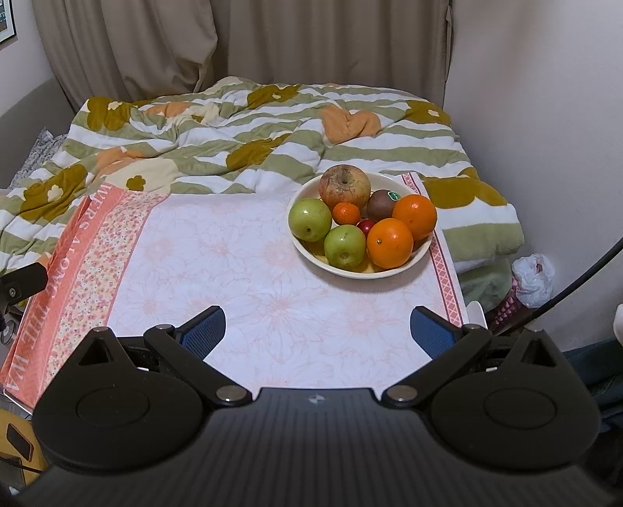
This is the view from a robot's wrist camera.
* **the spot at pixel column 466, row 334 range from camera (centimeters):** 9
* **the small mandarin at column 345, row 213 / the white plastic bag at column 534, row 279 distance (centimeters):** 66
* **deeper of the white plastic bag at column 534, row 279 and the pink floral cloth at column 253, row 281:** white plastic bag
